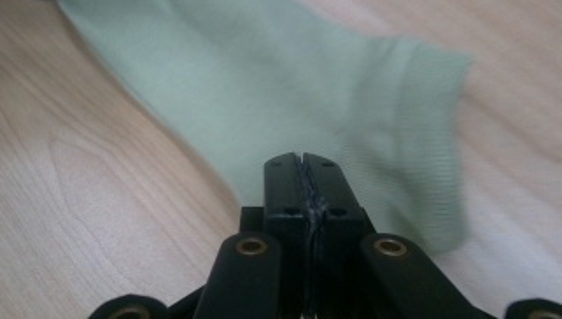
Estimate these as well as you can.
farther from camera: the spot at pixel (107, 0) than the spot at pixel (440, 290)? (Y/N)
=> Y
farther from camera: the spot at pixel (51, 176) than the spot at pixel (132, 305)? (Y/N)
=> Y
How far apart, point to point, are the spot at pixel (440, 290) and the spot at pixel (147, 186)? [inches] Leave out the unit.
=> 4.4
depth from camera for the spot at pixel (202, 265)
[inches] Leave out the unit.
=> 5.3
